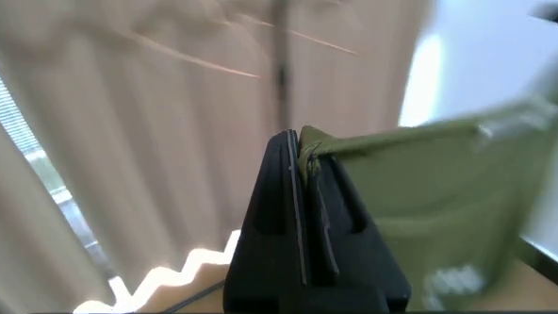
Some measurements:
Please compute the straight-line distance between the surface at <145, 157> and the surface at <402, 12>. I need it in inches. Best guess: 40.5 in.
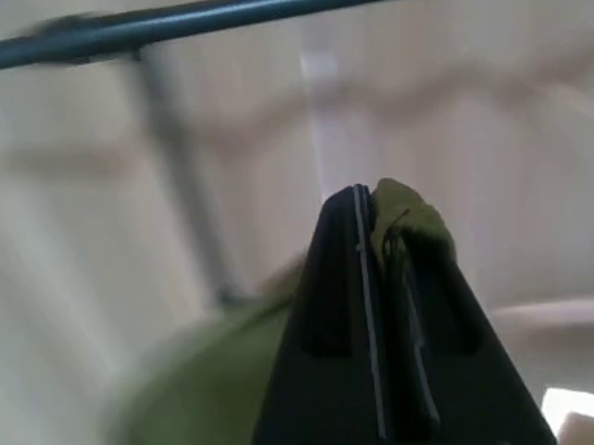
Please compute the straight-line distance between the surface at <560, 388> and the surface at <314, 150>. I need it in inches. Best guess: 34.7 in.
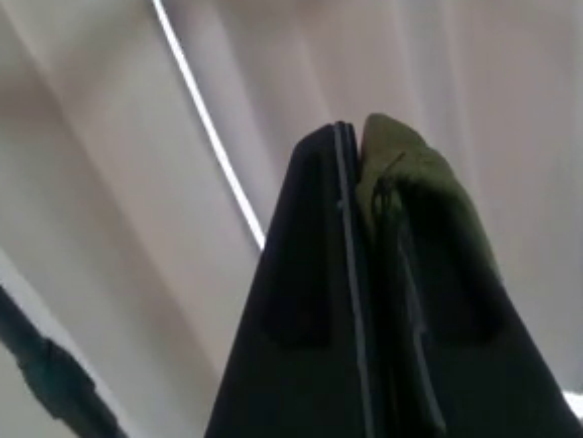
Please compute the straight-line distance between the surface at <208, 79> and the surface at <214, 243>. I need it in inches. Best guess: 7.9 in.
